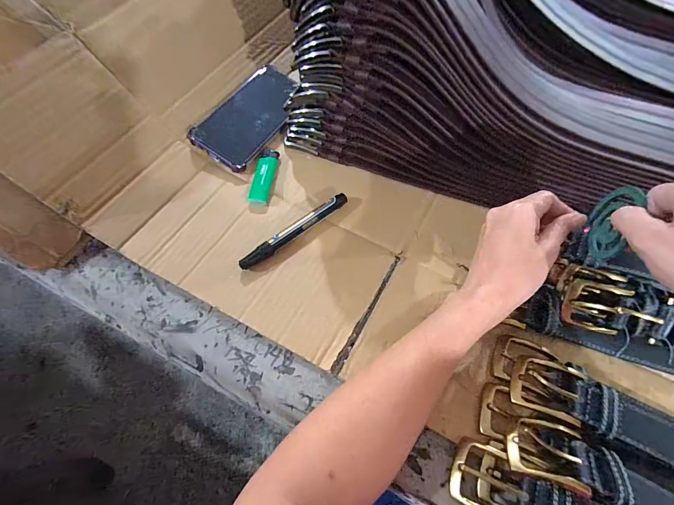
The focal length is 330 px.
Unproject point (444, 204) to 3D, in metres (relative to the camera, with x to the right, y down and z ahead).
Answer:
(0.132, -0.058, 0.397)

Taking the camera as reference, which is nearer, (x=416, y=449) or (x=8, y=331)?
(x=416, y=449)

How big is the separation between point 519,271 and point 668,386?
0.214 meters

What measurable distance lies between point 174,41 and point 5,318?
1366 millimetres

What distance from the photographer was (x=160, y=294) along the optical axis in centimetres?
34.8

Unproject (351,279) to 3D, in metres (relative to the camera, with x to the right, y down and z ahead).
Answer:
(0.016, 0.029, 0.348)

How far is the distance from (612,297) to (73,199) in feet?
1.786

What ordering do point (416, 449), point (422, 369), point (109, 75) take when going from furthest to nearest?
1. point (109, 75)
2. point (416, 449)
3. point (422, 369)

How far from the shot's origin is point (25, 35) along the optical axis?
36.1 centimetres

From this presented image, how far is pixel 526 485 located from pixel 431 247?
8.99 inches

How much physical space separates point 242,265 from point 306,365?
0.399ft

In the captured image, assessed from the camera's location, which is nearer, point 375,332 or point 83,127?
point 375,332

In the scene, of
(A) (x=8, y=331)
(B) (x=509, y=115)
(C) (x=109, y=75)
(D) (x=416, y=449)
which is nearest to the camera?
(D) (x=416, y=449)

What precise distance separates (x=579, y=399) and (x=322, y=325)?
22.9 cm

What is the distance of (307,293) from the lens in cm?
34.0

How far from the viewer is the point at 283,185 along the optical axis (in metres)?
0.411

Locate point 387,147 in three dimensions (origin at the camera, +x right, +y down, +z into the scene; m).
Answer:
(0.061, -0.124, 0.390)

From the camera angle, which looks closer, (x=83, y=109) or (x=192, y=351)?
(x=192, y=351)

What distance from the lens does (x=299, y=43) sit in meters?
0.340

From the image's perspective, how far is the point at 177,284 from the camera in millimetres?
346

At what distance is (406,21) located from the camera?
30.1 cm

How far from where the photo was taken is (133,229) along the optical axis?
37.2 centimetres

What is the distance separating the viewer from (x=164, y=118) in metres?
0.413
